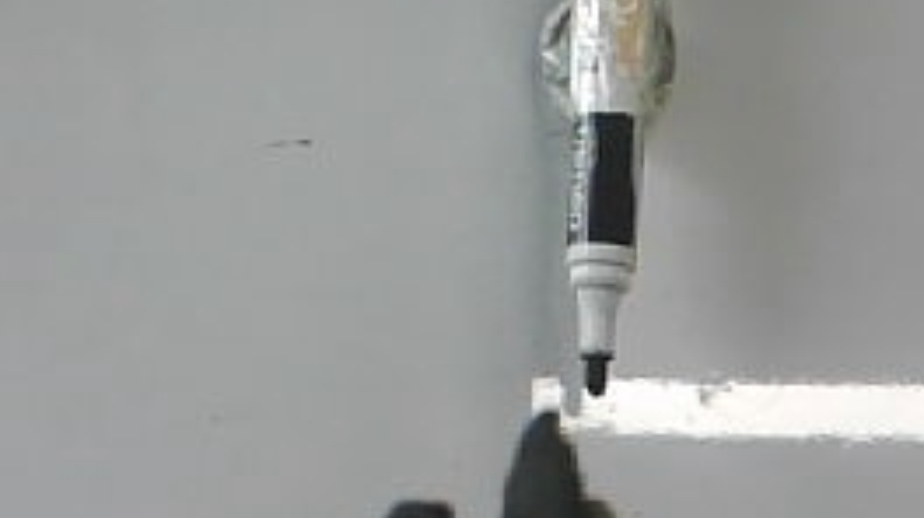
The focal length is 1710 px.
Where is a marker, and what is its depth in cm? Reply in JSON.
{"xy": [610, 64], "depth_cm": 35.7}
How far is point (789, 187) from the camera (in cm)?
38.0
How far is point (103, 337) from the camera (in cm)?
36.7
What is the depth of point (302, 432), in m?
0.365
